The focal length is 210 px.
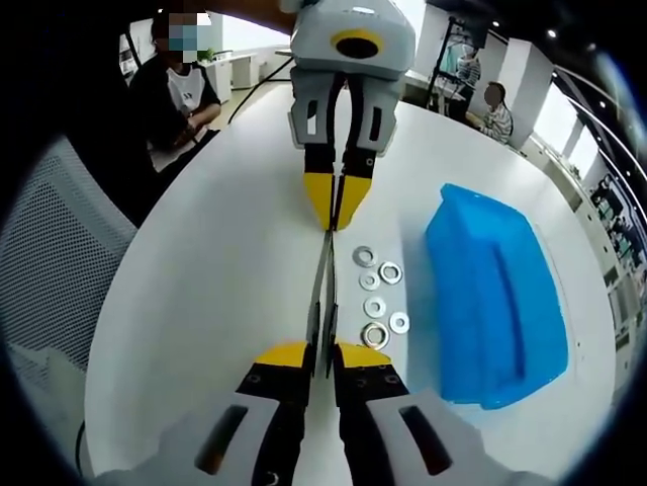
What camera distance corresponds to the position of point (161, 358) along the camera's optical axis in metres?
0.100

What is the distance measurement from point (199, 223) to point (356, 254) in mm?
141

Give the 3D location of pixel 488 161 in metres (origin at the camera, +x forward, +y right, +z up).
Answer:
(0.349, 0.373, 0.195)

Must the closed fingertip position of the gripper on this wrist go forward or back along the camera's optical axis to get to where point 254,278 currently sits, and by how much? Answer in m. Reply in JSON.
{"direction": "forward", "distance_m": 0.021}

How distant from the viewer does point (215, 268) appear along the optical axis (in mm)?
147

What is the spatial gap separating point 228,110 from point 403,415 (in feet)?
10.221

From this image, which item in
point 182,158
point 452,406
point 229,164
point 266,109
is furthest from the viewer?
point 182,158

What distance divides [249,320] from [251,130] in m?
0.286

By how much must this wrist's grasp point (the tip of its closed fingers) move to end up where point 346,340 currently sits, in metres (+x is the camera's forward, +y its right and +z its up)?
(0.002, 0.010, 0.002)

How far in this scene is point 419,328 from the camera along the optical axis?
0.135 meters

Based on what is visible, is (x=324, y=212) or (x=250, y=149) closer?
(x=324, y=212)

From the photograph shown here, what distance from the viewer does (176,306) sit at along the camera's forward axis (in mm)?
125

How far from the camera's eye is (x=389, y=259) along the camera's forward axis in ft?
0.548

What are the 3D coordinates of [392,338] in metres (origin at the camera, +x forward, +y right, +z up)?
(0.130, 0.046, -0.061)

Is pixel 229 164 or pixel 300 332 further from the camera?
pixel 229 164

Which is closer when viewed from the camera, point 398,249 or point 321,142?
point 321,142

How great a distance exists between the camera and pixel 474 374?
0.080 m

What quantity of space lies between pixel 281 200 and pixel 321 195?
54mm

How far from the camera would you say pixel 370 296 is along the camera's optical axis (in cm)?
14.7

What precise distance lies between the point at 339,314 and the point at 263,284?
0.056 metres

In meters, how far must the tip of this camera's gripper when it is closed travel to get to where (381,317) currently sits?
0.040

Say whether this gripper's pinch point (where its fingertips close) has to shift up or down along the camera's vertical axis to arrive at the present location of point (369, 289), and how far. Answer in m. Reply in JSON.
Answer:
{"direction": "up", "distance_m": 0.032}

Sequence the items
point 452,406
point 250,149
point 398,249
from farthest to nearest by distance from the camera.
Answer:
point 250,149 > point 398,249 > point 452,406

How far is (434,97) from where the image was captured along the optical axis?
5.013 ft

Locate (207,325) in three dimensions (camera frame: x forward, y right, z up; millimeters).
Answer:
(122, -78, -52)

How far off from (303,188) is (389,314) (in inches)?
5.56

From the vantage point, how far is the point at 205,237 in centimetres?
16.2
